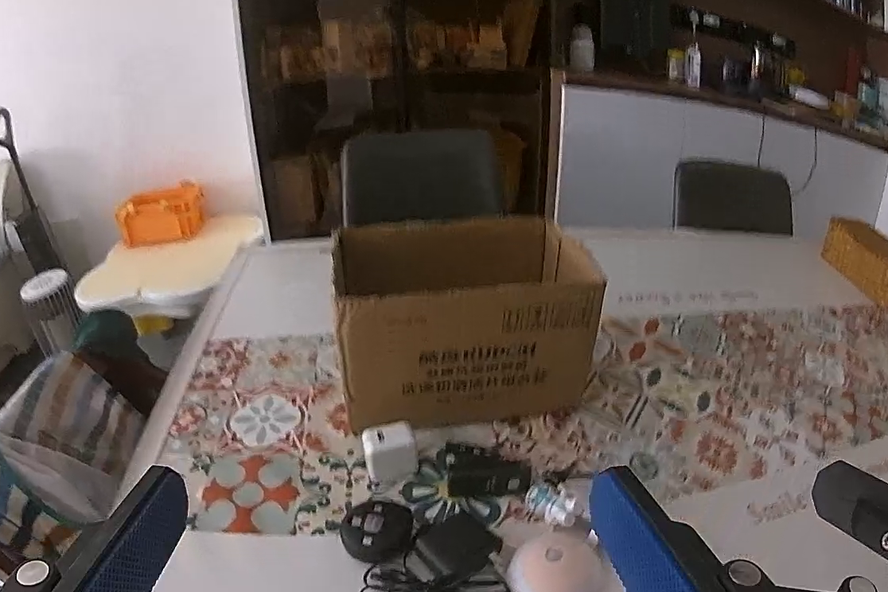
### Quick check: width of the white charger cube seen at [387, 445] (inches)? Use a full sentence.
The width of the white charger cube seen at [387, 445] is 1.7 inches.

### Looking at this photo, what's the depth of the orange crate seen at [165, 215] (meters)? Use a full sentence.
The z-distance from the camera to the orange crate seen at [165, 215] is 1.521 meters.

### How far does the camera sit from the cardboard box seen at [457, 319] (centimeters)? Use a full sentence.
Looking through the camera, the cardboard box seen at [457, 319] is about 39.1 centimeters away.

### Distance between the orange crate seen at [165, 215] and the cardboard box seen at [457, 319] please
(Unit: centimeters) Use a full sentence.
The segment joining the orange crate seen at [165, 215] and the cardboard box seen at [457, 319] has a length of 144.8 centimeters.

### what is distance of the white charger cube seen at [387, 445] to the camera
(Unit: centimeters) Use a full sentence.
The white charger cube seen at [387, 445] appears at a camera distance of 40.3 centimeters.

